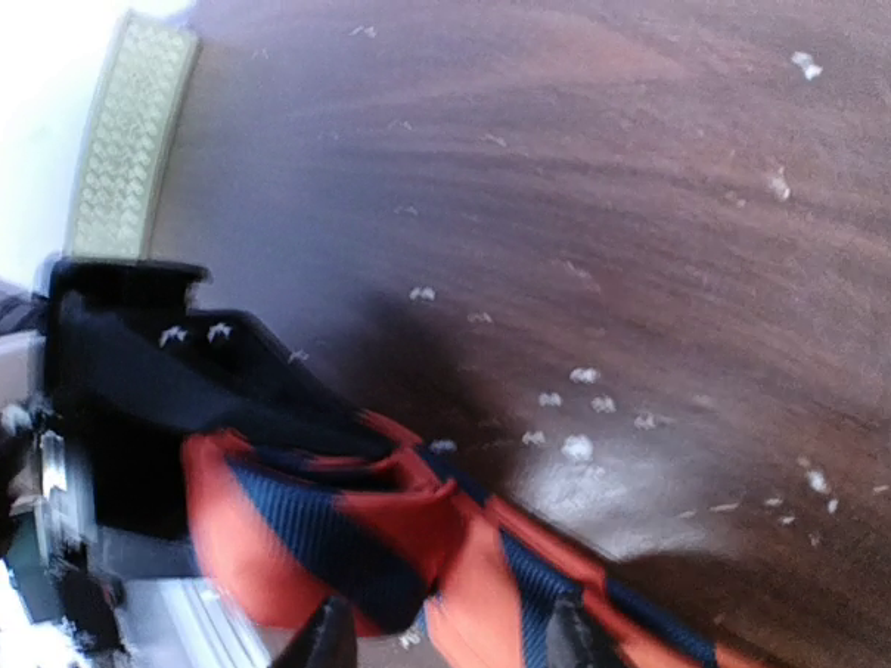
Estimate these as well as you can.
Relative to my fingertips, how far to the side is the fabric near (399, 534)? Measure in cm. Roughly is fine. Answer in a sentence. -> Seen from the wrist camera, the fabric near (399, 534) is offset from the fingertips by 1cm left.
